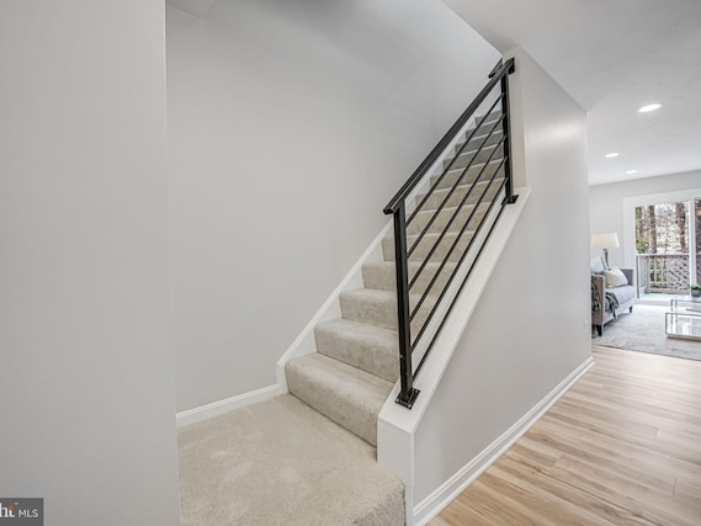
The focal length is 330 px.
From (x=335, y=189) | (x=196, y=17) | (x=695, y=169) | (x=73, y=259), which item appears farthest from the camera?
(x=695, y=169)

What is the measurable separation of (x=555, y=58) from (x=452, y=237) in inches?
53.4

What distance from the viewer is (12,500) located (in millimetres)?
632

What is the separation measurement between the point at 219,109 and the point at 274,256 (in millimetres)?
893

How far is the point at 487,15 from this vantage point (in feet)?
5.97

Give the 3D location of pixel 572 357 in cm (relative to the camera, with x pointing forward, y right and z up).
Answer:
(272, 186, -80)

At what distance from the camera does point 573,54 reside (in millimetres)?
2117

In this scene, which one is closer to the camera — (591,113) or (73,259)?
(73,259)

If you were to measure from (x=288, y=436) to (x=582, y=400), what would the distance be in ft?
7.18

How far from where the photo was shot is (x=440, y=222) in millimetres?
2504

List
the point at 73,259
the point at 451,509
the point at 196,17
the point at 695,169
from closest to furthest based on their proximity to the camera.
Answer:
the point at 73,259 → the point at 451,509 → the point at 196,17 → the point at 695,169

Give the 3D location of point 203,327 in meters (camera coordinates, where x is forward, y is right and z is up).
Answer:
(1.80, -0.81, -0.35)

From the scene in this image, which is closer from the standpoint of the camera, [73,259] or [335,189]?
[73,259]

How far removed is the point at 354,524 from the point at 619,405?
7.43 feet

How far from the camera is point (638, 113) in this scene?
3.21 metres

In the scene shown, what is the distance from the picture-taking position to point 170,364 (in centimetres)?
82

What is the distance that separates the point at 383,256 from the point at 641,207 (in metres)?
7.17

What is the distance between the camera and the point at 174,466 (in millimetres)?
816

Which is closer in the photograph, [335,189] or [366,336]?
[366,336]

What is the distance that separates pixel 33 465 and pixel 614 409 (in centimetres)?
302

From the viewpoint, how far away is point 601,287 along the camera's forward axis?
414 centimetres

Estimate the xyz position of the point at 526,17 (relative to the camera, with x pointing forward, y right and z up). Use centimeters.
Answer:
(181, 98, 137)

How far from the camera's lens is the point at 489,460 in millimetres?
1723
